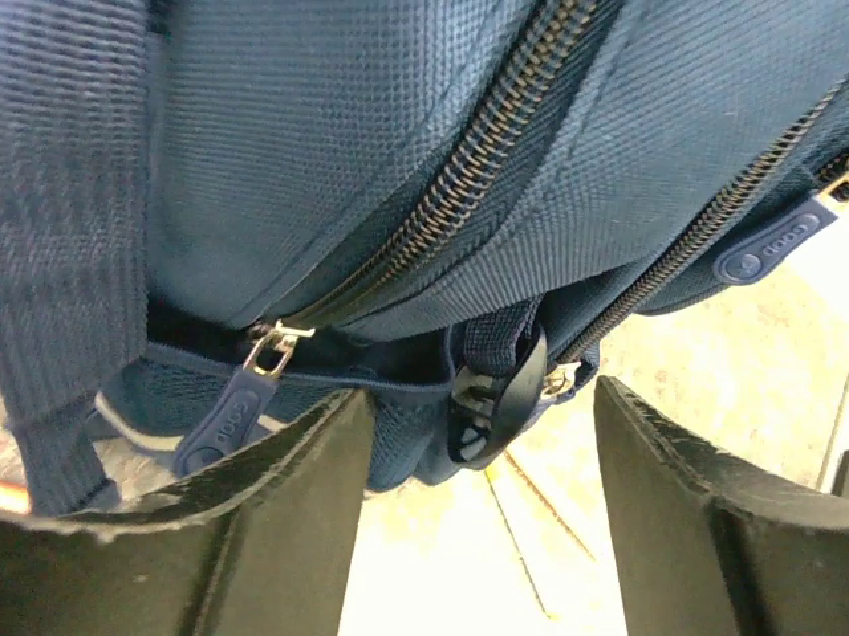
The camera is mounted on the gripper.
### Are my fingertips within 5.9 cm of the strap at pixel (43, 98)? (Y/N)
N

